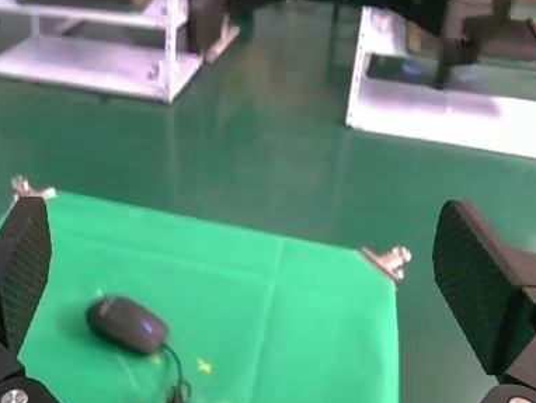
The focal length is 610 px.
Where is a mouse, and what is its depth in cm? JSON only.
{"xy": [122, 320], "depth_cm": 70.4}
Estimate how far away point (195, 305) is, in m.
0.766
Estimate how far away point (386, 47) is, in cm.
240.1
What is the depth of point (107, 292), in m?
0.777
